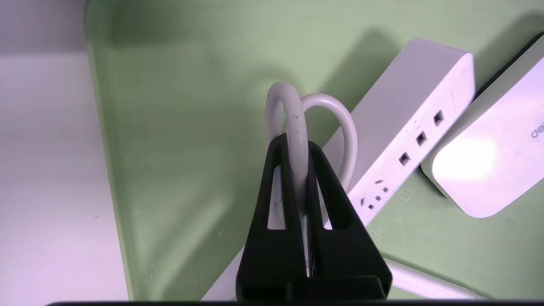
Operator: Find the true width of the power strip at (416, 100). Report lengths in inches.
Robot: Around 1.8 inches.
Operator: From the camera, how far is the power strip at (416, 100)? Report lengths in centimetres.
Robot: Around 13.3 centimetres.
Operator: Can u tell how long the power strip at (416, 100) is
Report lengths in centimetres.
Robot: Around 8.0 centimetres.
